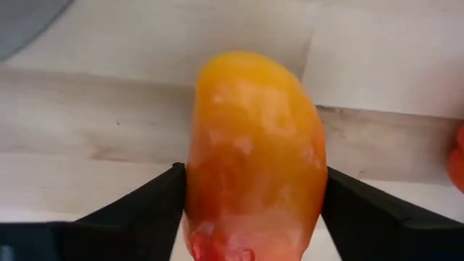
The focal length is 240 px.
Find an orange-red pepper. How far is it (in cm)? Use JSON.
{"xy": [254, 151], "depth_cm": 8.0}
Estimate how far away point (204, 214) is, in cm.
8.9
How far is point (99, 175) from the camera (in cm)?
14.4
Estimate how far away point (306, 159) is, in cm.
8.4
